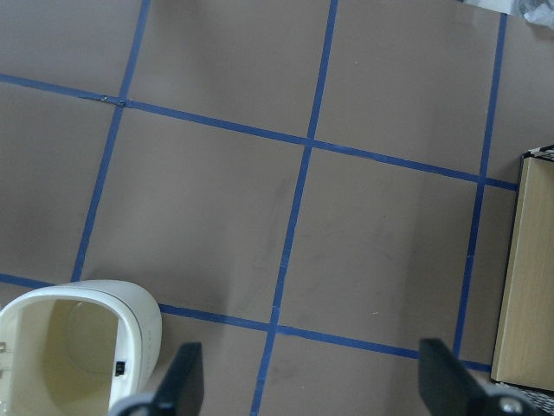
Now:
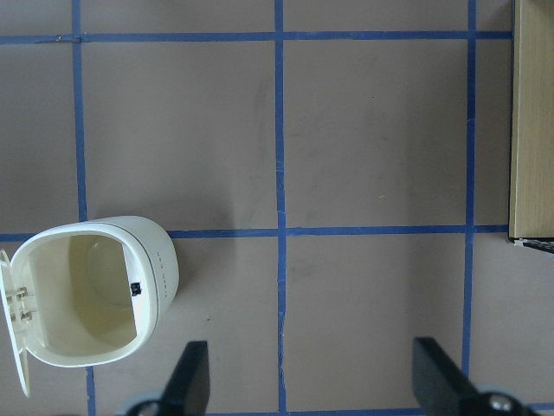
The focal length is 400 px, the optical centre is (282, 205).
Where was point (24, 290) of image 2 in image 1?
[3, 346]
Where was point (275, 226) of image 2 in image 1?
[267, 321]
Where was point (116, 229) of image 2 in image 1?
[117, 302]
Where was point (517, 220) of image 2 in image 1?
[500, 363]
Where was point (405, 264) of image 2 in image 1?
[387, 386]
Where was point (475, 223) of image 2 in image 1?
[461, 357]
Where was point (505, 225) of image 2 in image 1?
[489, 366]
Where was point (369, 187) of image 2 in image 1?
[365, 301]
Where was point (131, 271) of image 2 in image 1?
[120, 348]
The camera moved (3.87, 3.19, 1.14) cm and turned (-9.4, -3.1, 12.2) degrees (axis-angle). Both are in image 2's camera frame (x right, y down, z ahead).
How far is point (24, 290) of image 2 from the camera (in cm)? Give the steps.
In image 1: (3, 346)
Lens distortion: small
Corrected for the turn = (3, 346) rotated by (9.4, 3.1, -12.2) degrees = (73, 321)
Disparity in x = 73 - 24 = 49 px
Pixels from centre = 73 - 282 = -209 px
Depth = (focal length * move right - pixels from centre * move ahead) / disparity = (400 * 3.87 - (-209) * 1.14) / 49 = (1548 - (-238.26)) / 49 = 1786.26 / 49 = 36.5 cm
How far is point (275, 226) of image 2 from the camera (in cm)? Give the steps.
In image 1: (267, 321)
Lens distortion: small
Corrected for the turn = (267, 321) rotated by (9.4, 3.1, -12.2) degrees = (306, 251)
Disparity in x = 306 - 275 = 31 px
Pixels from centre = 306 - 282 = 24 px
Depth = (focal length * move right - pixels from centre * move ahead) / disparity = (400 * 3.87 - 24 * 1.14) / 31 = (1548 - 27.36) / 31 = 1520.64 / 31 = 49.1 cm
